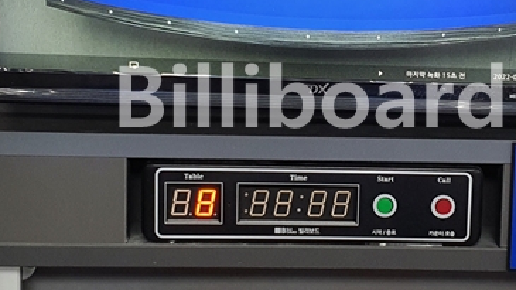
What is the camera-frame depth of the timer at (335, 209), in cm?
78.8
